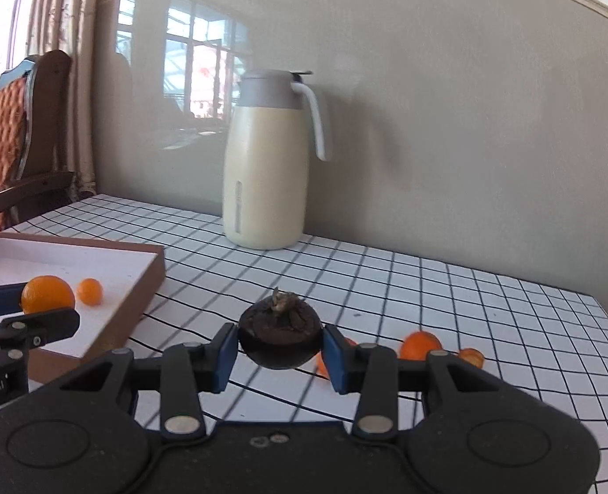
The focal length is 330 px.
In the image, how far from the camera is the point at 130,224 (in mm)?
571

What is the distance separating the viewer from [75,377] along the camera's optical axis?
0.213 feet

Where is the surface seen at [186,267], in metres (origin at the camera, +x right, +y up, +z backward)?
(-0.166, -0.028, -0.448)

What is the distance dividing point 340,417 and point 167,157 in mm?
660

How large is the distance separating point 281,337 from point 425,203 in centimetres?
48.7

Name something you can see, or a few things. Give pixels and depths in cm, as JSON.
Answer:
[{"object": "dark mangosteen", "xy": [280, 336], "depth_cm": 13.5}]

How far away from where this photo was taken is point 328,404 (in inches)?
9.89

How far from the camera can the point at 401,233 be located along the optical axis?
0.581m

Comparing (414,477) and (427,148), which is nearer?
(414,477)

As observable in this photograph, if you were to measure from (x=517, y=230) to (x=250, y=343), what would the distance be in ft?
1.836

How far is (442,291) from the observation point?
44.8cm

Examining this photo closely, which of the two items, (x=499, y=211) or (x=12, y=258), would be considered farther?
(x=499, y=211)

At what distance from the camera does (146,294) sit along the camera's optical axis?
340 millimetres

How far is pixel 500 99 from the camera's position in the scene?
44.7 centimetres

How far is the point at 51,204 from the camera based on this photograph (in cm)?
67.7

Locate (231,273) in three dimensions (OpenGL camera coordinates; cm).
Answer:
(-9.9, -3.6, -44.3)

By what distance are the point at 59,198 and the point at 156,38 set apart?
1.606 feet

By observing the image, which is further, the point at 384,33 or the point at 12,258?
the point at 384,33
